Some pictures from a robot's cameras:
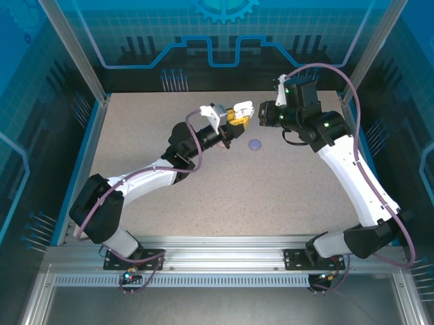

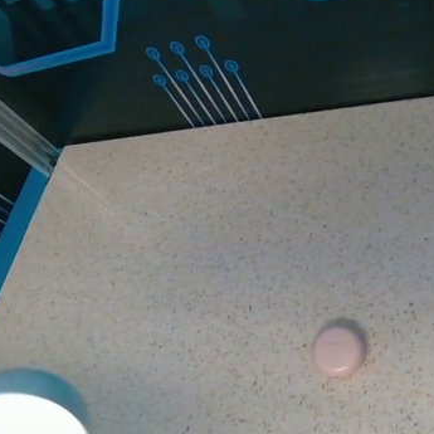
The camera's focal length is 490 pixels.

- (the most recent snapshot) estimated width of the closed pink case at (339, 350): 0.048 metres
